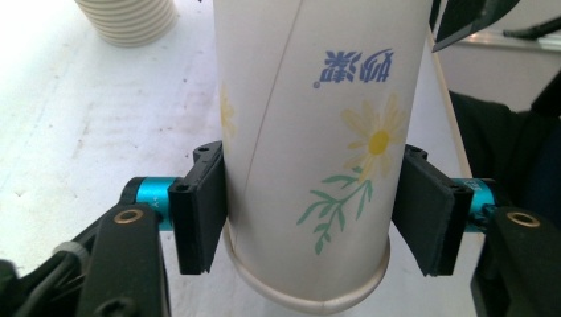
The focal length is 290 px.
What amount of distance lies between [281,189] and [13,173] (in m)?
0.216

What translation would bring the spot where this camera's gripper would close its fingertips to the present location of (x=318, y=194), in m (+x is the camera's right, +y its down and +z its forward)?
(0.000, 0.002, -0.041)

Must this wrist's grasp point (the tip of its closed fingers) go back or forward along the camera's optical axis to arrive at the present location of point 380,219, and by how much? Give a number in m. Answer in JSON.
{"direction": "back", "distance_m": 0.030}

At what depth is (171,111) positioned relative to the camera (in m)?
0.214

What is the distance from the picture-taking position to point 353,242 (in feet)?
0.264

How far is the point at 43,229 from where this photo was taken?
17.4cm

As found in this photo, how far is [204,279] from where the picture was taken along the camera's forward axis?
0.159 meters

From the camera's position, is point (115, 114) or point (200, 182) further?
point (115, 114)

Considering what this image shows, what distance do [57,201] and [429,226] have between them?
0.211 m

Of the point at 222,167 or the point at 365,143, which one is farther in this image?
the point at 222,167

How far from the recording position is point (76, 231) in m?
0.173

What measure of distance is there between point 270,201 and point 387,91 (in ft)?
0.129

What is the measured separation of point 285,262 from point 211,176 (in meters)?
0.032

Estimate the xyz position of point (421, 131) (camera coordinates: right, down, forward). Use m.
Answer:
(0.099, -0.019, 0.202)

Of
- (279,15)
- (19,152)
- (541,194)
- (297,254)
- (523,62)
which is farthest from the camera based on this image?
(523,62)

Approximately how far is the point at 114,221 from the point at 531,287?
0.270 feet

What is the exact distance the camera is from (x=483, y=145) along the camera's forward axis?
0.304 meters

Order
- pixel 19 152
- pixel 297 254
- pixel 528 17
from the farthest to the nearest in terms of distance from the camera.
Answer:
pixel 528 17, pixel 19 152, pixel 297 254

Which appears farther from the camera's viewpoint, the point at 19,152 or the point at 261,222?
the point at 19,152

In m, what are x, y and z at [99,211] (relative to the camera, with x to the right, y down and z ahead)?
(-0.113, 0.034, 0.179)

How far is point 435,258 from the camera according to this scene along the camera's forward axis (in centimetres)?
7.8

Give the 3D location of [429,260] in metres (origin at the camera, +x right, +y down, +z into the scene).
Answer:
(0.041, 0.029, 0.080)

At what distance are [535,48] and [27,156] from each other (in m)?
1.353

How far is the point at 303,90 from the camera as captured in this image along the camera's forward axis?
6.3 centimetres

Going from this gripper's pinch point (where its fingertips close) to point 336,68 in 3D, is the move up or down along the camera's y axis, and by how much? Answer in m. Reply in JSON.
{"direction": "up", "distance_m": 0.026}

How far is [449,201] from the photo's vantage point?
0.073m

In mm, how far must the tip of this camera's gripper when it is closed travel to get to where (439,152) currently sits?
127
